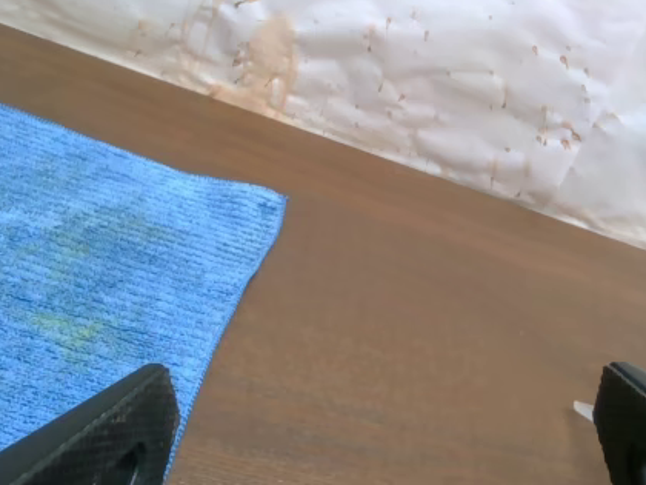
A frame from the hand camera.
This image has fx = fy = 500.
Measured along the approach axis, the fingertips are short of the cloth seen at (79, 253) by 0.192 meters.
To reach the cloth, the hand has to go left.
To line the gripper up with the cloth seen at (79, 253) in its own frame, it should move 0.204 meters left and 0.095 meters down.
